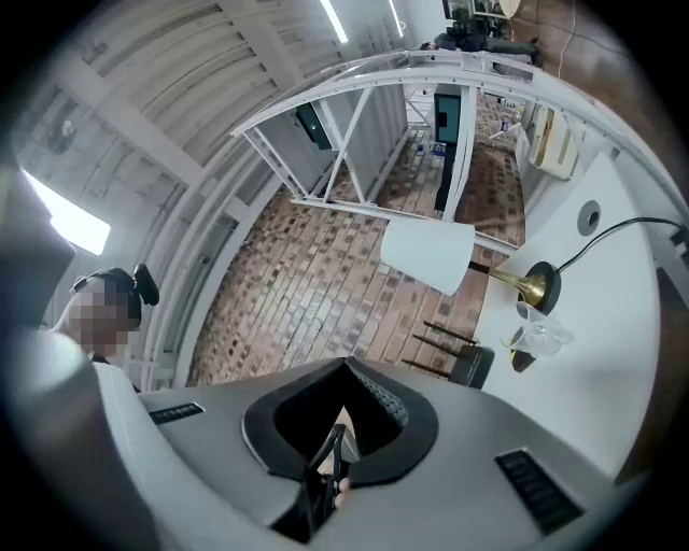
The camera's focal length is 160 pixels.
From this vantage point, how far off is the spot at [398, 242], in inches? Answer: 13.9 inches.
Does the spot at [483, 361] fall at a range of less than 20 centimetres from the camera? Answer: No.
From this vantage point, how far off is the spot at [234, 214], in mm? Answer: 1449 millimetres.
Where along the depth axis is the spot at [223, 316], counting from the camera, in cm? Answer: 115.7 centimetres.
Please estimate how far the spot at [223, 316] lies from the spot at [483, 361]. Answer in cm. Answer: 163.5 centimetres.
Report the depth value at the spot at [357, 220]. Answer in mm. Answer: 1002 millimetres.
